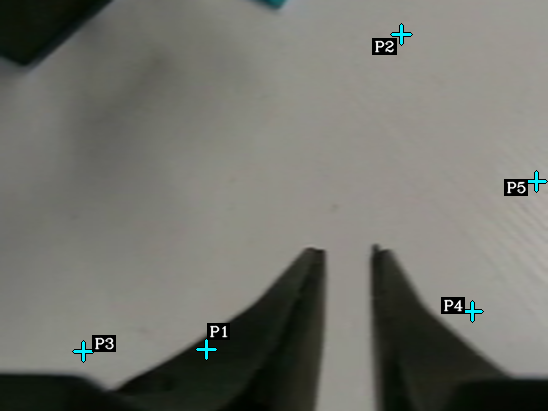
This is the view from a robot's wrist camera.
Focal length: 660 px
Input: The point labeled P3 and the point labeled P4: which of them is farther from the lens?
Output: The point labeled P3
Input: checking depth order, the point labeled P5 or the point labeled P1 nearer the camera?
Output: The point labeled P1
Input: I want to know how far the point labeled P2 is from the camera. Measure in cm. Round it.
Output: Roughly 37 cm
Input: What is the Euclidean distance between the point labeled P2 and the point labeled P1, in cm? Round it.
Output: Roughly 31 cm
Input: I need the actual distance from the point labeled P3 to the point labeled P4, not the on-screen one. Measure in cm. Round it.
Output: Roughly 24 cm
